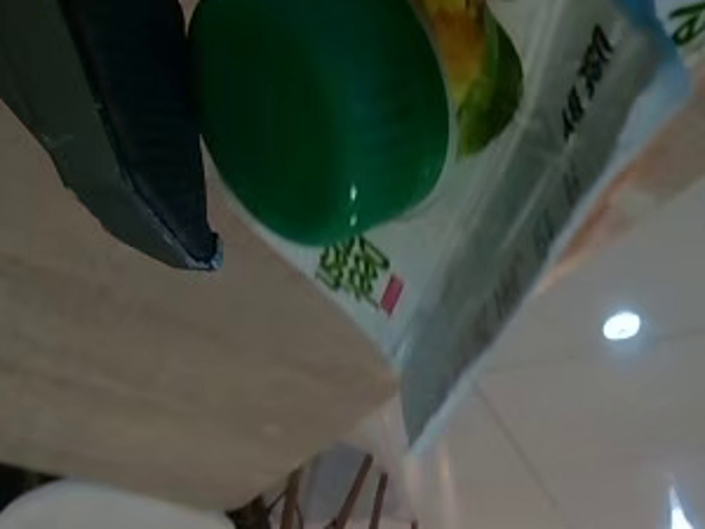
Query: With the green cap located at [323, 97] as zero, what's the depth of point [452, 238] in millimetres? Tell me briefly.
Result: Point [452, 238] is farther by 24 millimetres.
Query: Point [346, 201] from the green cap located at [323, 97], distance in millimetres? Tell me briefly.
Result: The distance is about 10 millimetres.
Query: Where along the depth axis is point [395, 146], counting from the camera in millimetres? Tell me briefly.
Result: It's roughly 94 millimetres from the lens.
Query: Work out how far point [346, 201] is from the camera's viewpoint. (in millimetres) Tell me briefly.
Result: The depth is 94 millimetres.
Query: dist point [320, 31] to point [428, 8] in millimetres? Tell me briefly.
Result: approx 11 millimetres
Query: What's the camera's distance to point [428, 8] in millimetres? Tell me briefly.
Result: Roughly 93 millimetres from the viewpoint.
